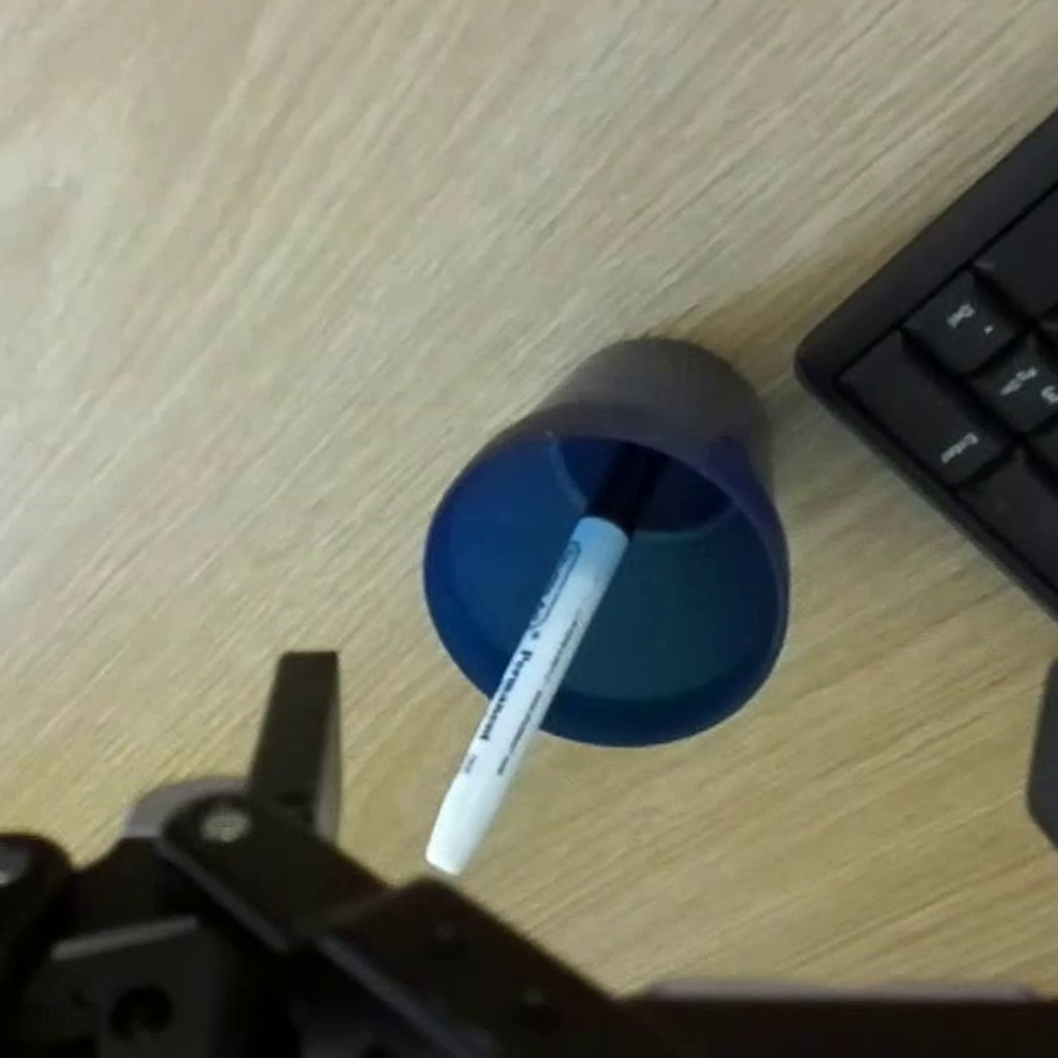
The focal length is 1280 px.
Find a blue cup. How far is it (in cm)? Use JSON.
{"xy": [686, 633], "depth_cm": 29.1}
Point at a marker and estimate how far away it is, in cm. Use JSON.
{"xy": [584, 572], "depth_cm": 27.9}
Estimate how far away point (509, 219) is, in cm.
30.8
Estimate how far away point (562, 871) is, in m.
0.406
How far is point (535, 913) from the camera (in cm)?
41.8
